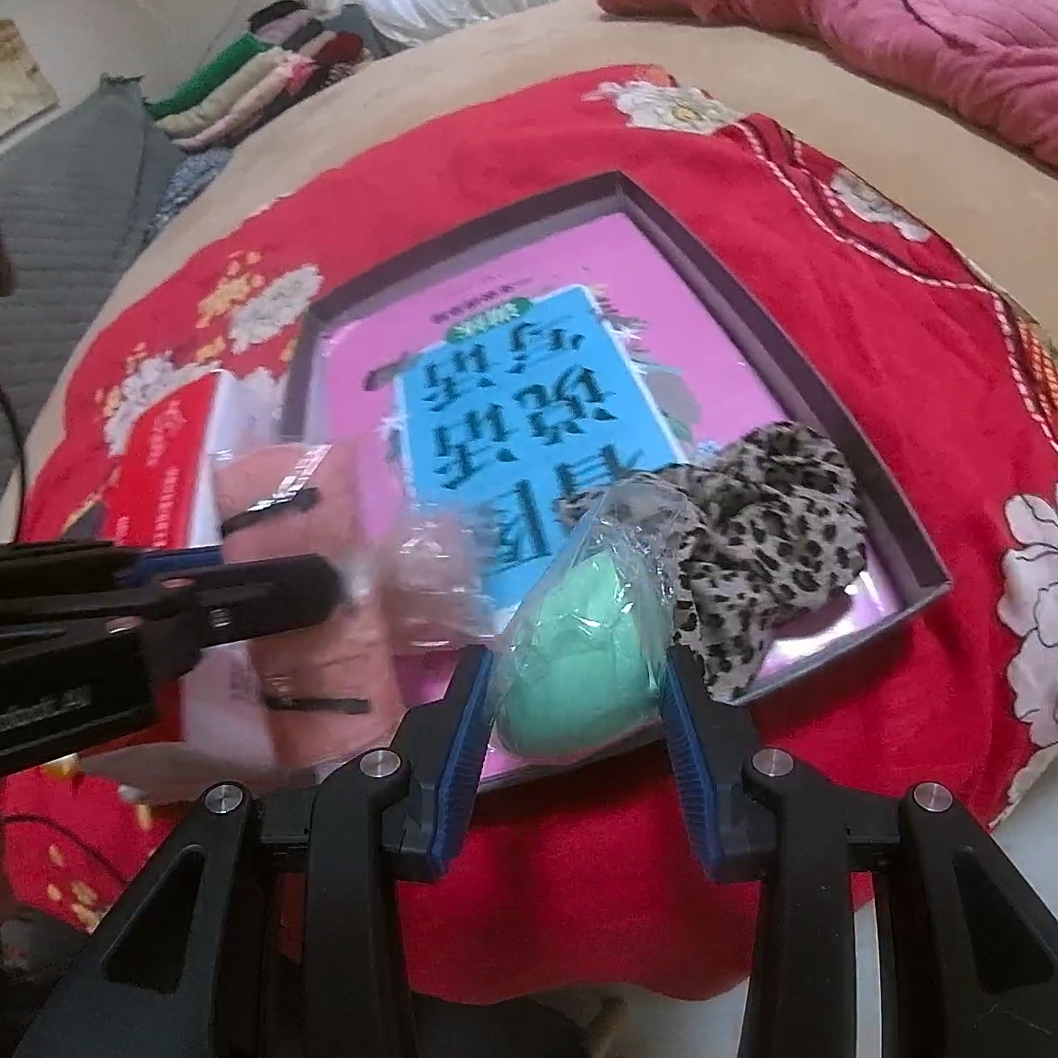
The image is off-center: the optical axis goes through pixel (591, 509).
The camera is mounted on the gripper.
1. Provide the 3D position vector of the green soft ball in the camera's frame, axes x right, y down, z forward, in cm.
(0.1, 3.4, 10.9)
